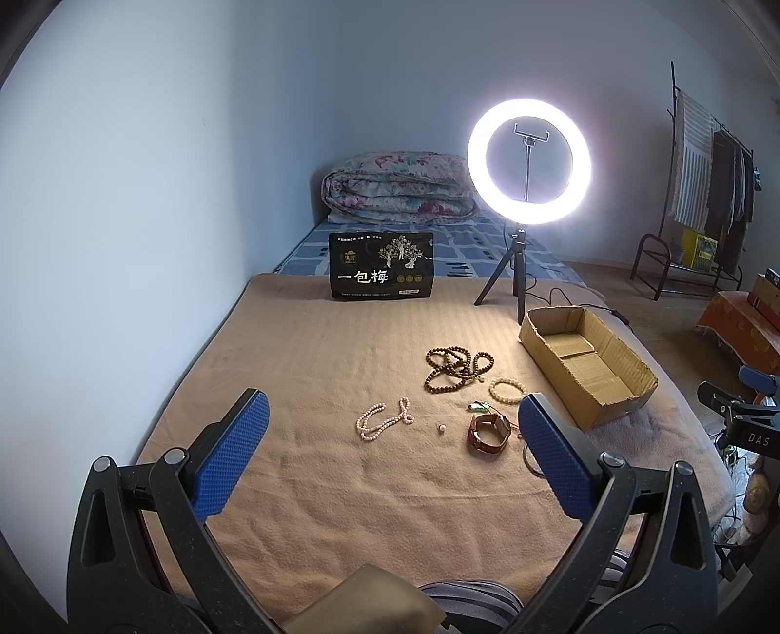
Please, the length of the black snack bag near (372, 265)? Reply in plain English. Answer: At its longest, the black snack bag near (372, 265) measures roughly 234 mm.
Could you tell me the width of the black snack bag near (372, 265)? Reply in plain English. Answer: The black snack bag near (372, 265) is roughly 152 mm across.
How far is it from the black snack bag near (372, 265) over to the tripod near (516, 249)? Reply in plain English. Answer: The distance separating the black snack bag near (372, 265) and the tripod near (516, 249) is roughly 320 mm.
For this image, determine the depth of the brown-strapped watch. Reply in plain English. Answer: The brown-strapped watch lies at roughly 377 mm from the camera.
Nearer to camera: the black snack bag near (372, 265), or the tan blanket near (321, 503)? Reply in plain English. Answer: Between the black snack bag near (372, 265) and the tan blanket, the one closer to the camera is the tan blanket.
